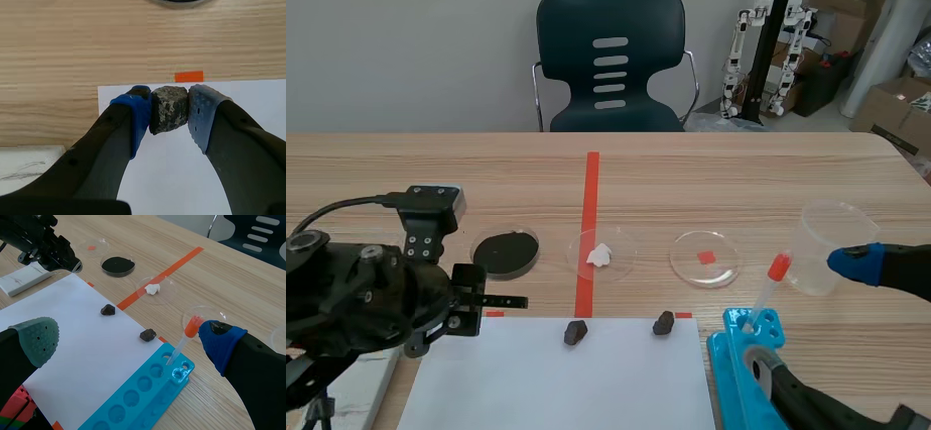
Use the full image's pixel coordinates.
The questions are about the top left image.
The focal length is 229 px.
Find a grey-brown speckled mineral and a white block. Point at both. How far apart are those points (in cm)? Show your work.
Grey-brown speckled mineral: at (169, 109), depth ≈ 13.8 cm
White block: at (17, 167), depth ≈ 15.4 cm
Gap across the image ≈ 11.0 cm
Depth gap = 15.4 − 13.8 = 1.6 cm
Straight-line distance = √(gap across the image² + depth gap²) = √(11.0² + 1.6²) = 11.1 cm
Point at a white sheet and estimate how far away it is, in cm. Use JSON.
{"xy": [263, 109], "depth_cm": 16.0}
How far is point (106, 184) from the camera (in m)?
0.09
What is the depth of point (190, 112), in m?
0.15
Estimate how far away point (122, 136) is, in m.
0.11
